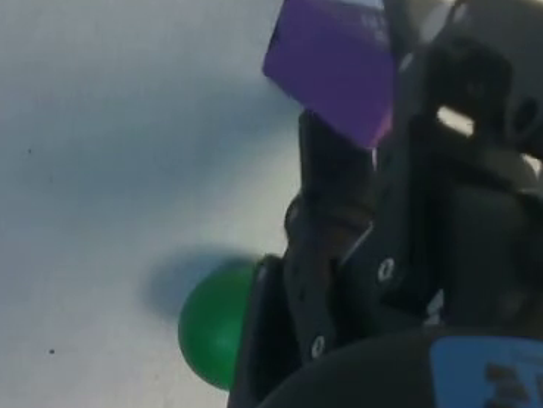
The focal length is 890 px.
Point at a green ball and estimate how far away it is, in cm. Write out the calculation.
Position in the image: (215, 308)
Opposite edges: (200, 377), (222, 267)
Span in the image = sqrt((222 - 200)^2 + (377 - 267)^2) = 112 px
True span: about 3.8 cm
Distance from the camera = focal length * true span / span in the image = 890 * 3.8 / 112 = 30.2 cm
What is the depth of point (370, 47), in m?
0.234
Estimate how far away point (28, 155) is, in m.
0.285
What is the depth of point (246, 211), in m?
0.304
